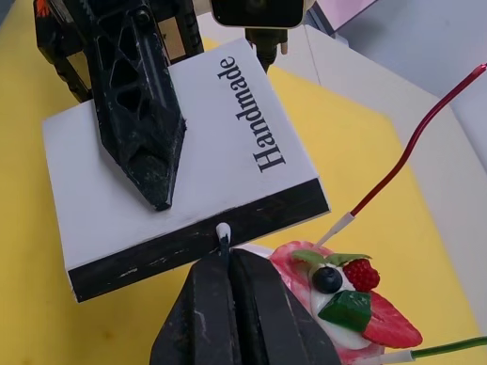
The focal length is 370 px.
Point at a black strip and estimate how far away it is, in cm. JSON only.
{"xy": [291, 206], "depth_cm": 10.8}
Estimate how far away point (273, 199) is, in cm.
10.8
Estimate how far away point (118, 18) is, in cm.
12.3
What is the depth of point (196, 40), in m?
0.147
